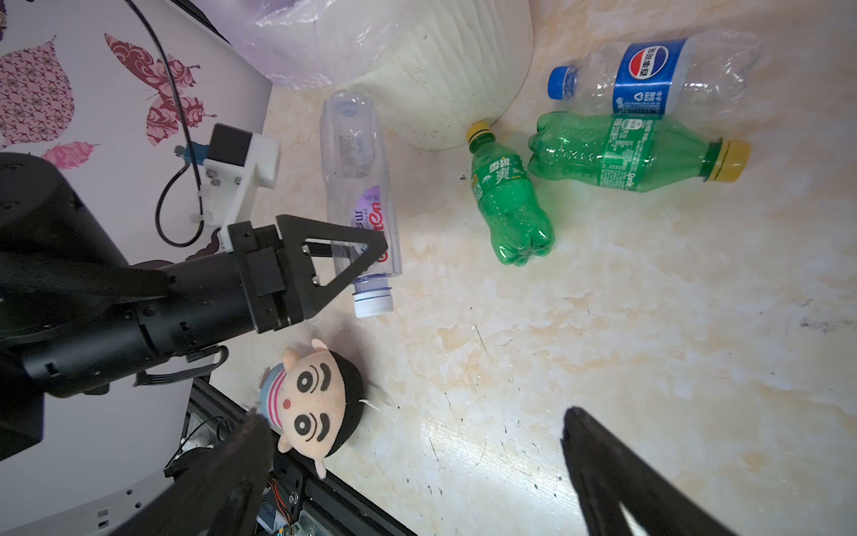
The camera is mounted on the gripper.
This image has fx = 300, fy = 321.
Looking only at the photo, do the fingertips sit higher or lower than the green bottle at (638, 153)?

lower

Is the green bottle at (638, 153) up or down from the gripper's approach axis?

up

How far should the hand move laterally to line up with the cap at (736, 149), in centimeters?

24.5cm right

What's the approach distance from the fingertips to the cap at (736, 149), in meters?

~0.172m

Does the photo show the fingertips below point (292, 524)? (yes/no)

no

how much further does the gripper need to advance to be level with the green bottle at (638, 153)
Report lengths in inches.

~7.5in

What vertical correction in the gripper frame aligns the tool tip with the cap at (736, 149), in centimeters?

5.2cm up

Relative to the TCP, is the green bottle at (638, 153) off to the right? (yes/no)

yes

